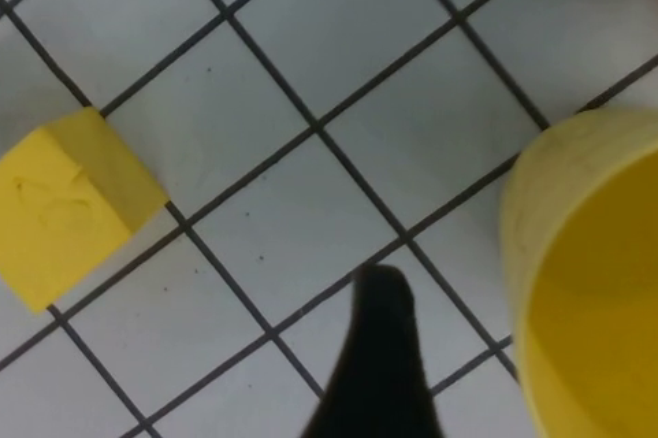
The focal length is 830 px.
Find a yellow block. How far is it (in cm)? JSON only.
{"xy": [69, 195], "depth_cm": 20.4}
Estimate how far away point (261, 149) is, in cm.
23.4
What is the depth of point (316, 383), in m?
0.240
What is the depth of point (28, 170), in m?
0.205
